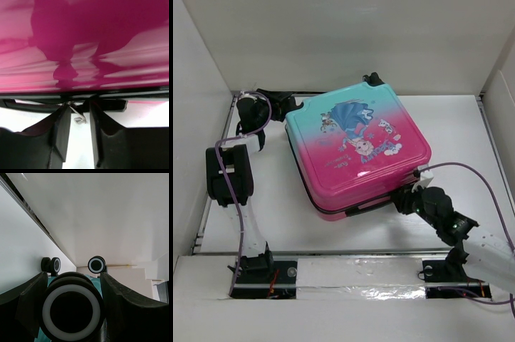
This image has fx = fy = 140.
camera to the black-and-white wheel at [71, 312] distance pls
approximately 0.101 metres

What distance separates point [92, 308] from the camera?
approximately 0.102 metres

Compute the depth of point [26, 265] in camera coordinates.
approximately 0.371 metres

